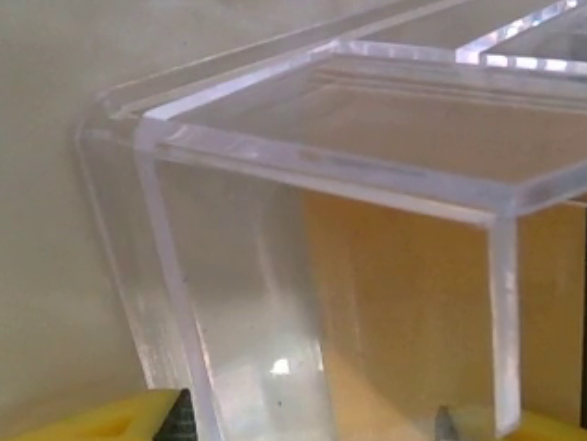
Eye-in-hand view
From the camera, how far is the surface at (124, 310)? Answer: 9.4 centimetres
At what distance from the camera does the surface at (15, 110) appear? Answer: 7.7 centimetres
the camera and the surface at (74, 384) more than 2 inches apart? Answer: yes
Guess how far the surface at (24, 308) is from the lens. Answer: 8.6 centimetres
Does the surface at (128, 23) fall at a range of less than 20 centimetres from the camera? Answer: yes
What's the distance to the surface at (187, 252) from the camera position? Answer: 9.6 centimetres
